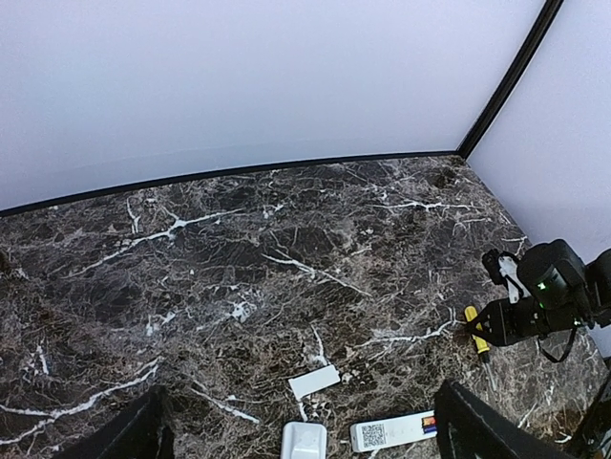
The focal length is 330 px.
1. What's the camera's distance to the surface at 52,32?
10.5 in
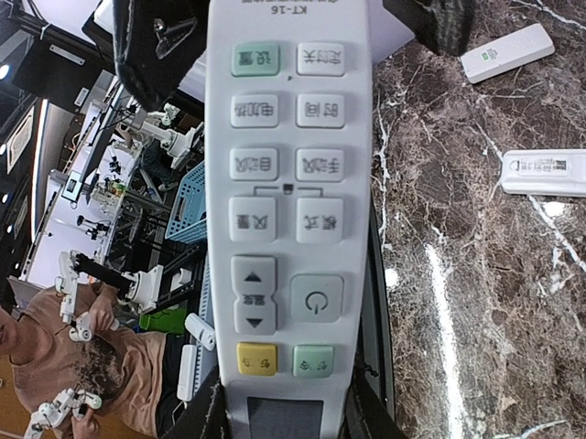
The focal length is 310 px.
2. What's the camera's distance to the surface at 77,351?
28.9 in
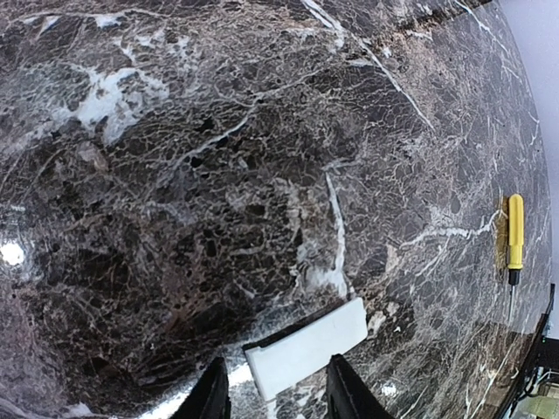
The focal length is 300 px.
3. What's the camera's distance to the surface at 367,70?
5.9 in
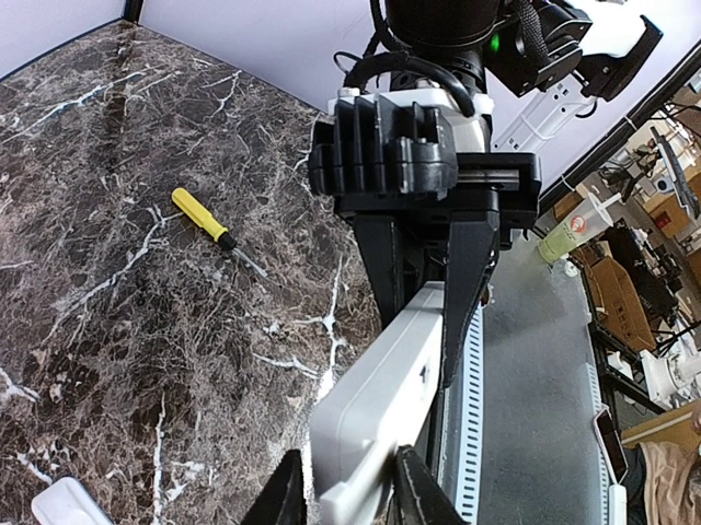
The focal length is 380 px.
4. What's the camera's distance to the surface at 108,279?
12.5 in
